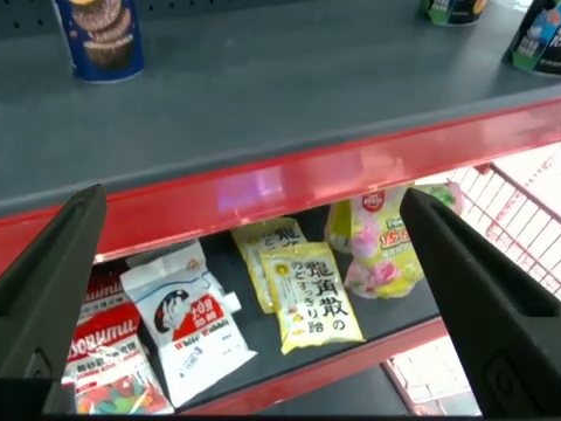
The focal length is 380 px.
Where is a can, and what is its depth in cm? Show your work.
Pixel: (99, 23)
Edges: (67, 43), (138, 32)
Apparent size = √((138 - 67)² + (43 - 32)²) = 72 px
True size ≈ 6.2 cm
Distance from the camera = focal length · true size / apparent size = 380 · 6.2 / 72 = 32.7 cm
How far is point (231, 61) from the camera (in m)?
0.362
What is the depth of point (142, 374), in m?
0.541
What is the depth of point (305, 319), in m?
0.601
